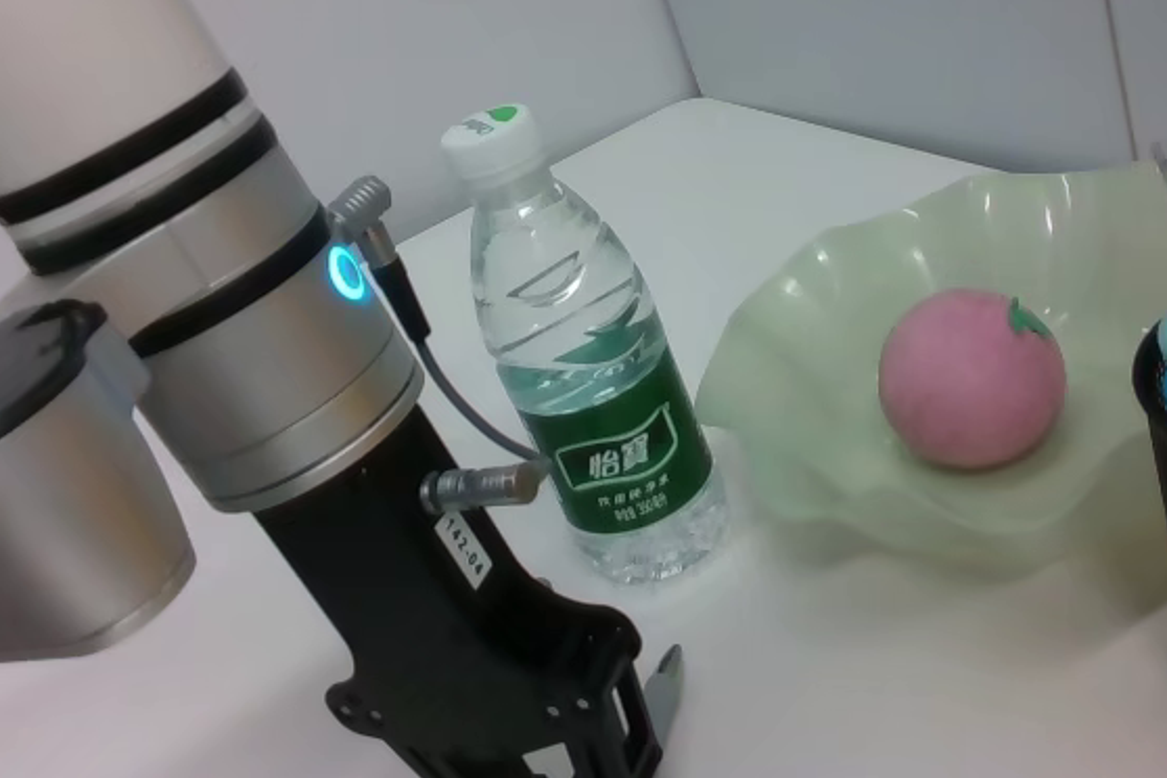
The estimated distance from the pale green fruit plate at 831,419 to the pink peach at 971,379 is 7.3 cm.
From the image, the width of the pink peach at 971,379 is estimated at 6.3 cm.
